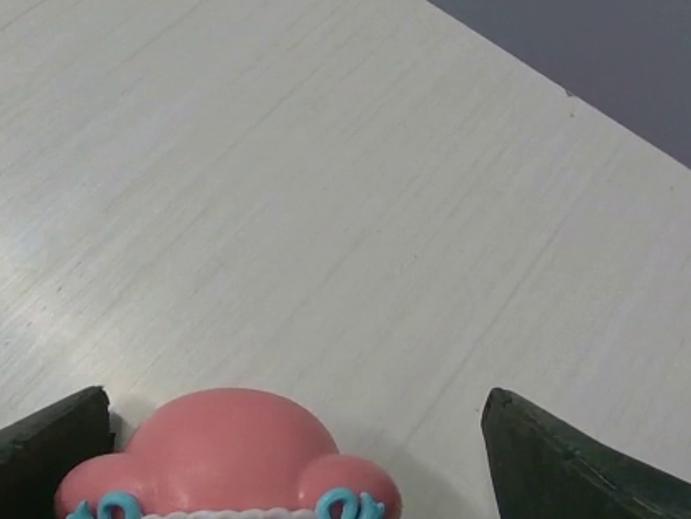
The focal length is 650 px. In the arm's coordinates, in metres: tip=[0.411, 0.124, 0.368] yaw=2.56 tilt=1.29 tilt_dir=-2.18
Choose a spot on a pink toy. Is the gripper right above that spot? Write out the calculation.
Pink toy: at (231, 509)
Where the gripper would land: (293, 416)
Error right in the picture ≈ -0.011 m
Error up in the picture ≈ -0.030 m
Picture right, in the arm's axes = (cos(yaw), sin(yaw)) = (cos(2.56), sin(2.56)) = (-0.836, 0.549)
Picture up, in the arm's axes = (-sin(yaw), cos(yaw)) = (-0.549, -0.836)
Move = error right · picture right + error up · picture up = -0.011 · (-0.836, 0.549) + (-0.030) · (-0.549, -0.836) = (0.026, 0.019) m
New position = tip + move = (0.411, 0.124) + (0.026, 0.019) = (0.437, 0.143) m
Length of the move = √(0.026² + 0.019²) = 0.032 m
Lined up (within 0.02 m)? 0.032 ≥ 0.02, so no
